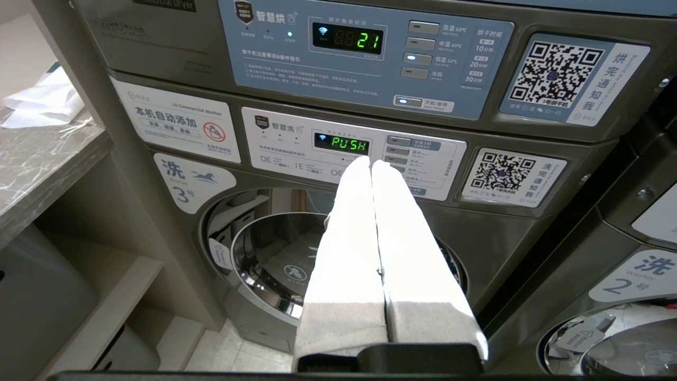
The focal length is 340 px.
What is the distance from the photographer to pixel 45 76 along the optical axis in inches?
24.95

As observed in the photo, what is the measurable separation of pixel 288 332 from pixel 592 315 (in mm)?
706

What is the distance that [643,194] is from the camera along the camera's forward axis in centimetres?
42.7

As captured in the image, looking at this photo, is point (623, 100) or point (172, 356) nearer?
point (623, 100)

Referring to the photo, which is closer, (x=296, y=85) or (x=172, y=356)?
(x=296, y=85)

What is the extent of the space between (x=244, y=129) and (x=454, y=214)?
0.313 m

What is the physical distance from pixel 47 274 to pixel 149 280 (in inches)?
8.95

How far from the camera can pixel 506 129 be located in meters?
0.383

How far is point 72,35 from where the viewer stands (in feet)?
1.438

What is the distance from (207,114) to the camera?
0.451 metres

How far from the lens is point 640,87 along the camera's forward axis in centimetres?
32.8

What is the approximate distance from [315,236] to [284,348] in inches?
24.33

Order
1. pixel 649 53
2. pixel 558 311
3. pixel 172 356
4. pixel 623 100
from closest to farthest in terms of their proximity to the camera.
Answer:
1. pixel 649 53
2. pixel 623 100
3. pixel 558 311
4. pixel 172 356

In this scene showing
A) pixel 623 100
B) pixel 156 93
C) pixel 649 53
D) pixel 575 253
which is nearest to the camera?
pixel 649 53

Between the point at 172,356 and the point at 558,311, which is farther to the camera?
the point at 172,356

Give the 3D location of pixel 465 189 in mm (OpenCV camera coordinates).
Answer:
(167, -8, 461)

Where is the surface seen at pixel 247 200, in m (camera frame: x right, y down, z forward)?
(-0.153, 0.009, 0.582)

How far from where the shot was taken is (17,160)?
0.510m

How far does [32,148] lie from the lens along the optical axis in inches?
20.62

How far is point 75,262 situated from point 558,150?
3.390ft

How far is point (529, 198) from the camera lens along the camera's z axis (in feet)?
1.490

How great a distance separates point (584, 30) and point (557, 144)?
12.8 cm

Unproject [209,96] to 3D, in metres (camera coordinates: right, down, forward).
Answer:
(-0.161, -0.122, 0.427)
